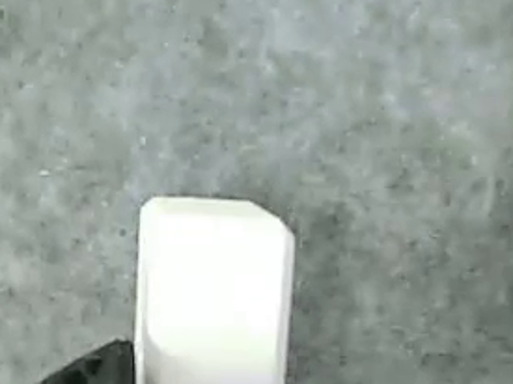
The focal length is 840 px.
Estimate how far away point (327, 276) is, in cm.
15.5
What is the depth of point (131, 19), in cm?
15.0
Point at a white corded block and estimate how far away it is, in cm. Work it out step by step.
Pixel: (213, 351)
Opposite edges: (135, 376), (284, 383)
Span in pixels = √((284 − 135)² + (383 − 376)²) = 149 px
Real span ≈ 2.2 cm
Distance from the camera = focal length × real span ÷ span in pixels = 840 × 2.2 ÷ 149 = 12.4 cm
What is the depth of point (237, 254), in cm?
12.0
